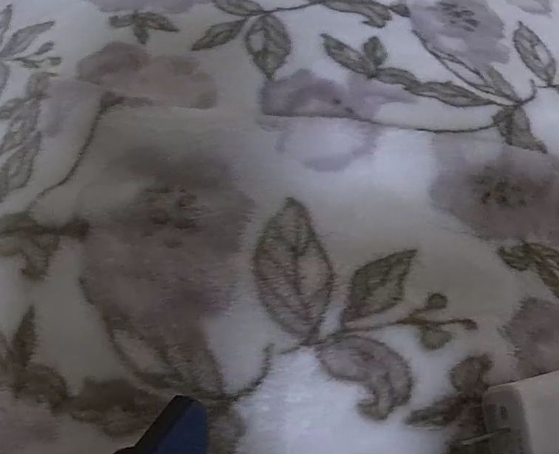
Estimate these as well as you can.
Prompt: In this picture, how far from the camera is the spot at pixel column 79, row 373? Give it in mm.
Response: 128 millimeters

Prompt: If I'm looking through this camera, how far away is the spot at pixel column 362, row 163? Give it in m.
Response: 0.157 meters

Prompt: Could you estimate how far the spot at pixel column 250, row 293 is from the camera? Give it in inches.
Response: 5.6 inches

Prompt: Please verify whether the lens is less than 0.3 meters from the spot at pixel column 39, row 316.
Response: yep

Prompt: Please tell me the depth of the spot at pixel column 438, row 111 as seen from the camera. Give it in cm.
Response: 18.1 centimeters

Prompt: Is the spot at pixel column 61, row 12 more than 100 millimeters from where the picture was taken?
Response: yep

